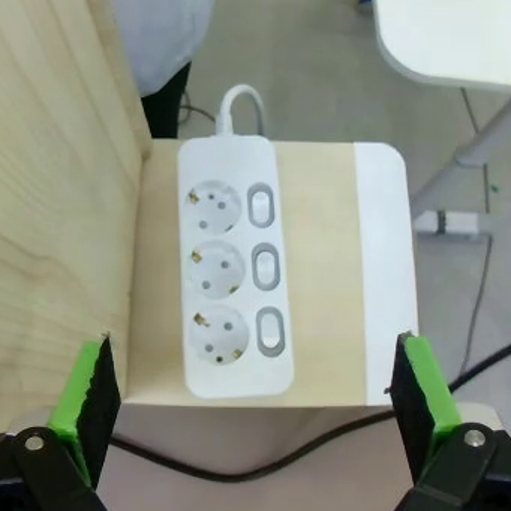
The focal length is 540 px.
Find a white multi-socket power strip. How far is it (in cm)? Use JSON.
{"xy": [237, 334], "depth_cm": 33.4}
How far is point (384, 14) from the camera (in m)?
0.54
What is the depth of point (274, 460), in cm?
39.0
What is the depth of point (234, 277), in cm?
34.8
